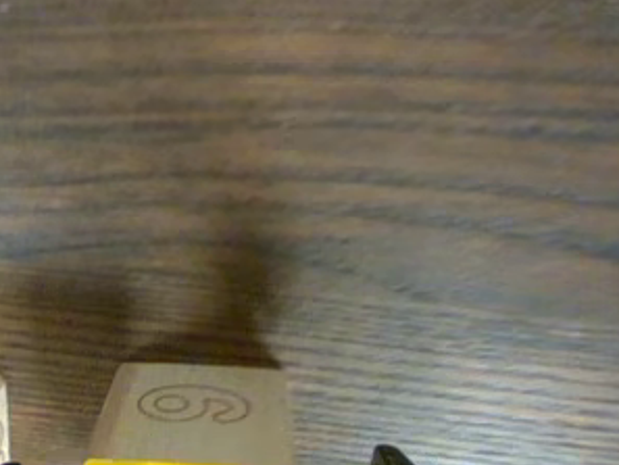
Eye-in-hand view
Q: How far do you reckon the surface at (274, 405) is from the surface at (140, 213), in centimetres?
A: 3.9 cm
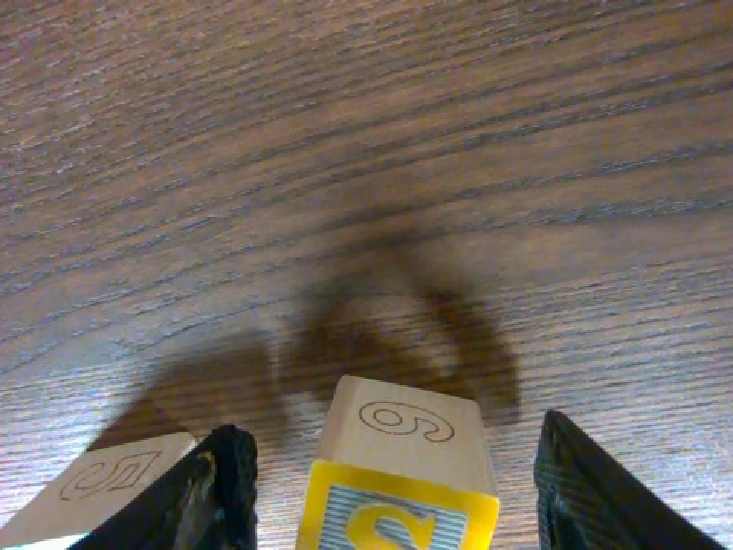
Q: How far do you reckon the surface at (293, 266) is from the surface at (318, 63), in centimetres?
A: 4.0 cm
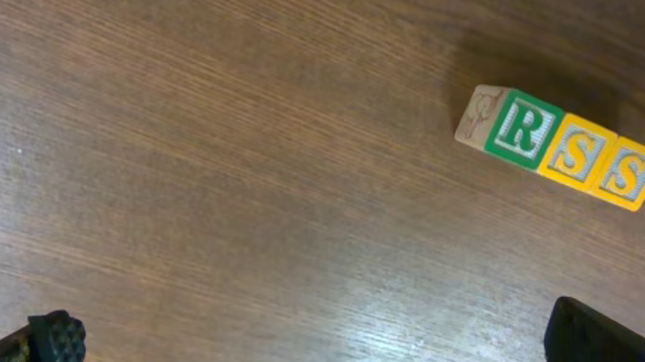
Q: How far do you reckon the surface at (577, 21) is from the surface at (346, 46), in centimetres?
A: 11.9 cm
